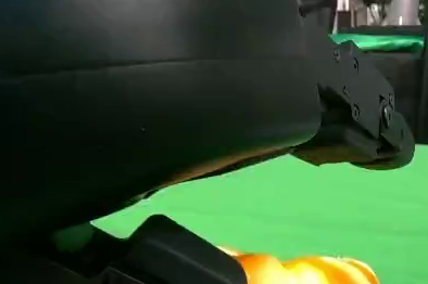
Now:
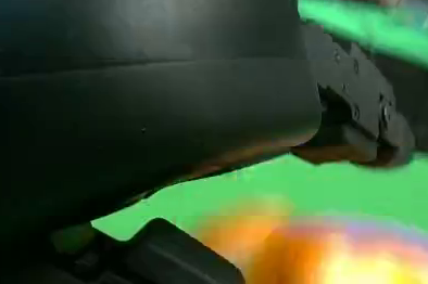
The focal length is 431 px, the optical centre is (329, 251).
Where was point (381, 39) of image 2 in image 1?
out of view
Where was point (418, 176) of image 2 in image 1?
out of view
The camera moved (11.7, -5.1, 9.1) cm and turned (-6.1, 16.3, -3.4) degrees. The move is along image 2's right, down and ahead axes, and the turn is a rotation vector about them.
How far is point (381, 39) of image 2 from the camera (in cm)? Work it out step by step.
In image 1: out of view, so can't triangulate
Depth by eye ≈ 82.4 cm
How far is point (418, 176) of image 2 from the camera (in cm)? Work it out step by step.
In image 1: out of view, so can't triangulate
Depth by eye ≈ 43.9 cm
